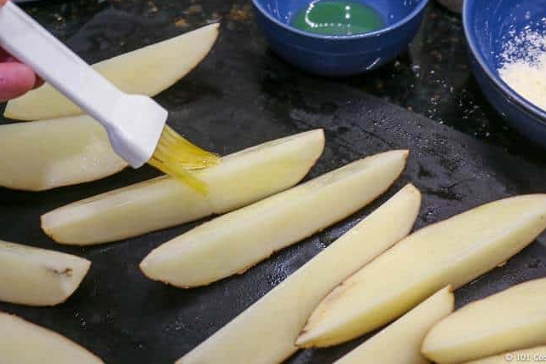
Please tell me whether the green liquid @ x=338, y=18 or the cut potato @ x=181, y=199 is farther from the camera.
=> The green liquid
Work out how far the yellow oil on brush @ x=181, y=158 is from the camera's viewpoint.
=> 34.1 cm
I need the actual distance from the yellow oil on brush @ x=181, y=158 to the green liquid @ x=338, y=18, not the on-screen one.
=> 12.0 cm
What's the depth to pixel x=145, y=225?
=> 34.6 cm
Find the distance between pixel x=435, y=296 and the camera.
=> 31.5 cm
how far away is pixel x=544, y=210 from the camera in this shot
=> 33.4 cm
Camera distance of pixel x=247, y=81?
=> 39.7 cm
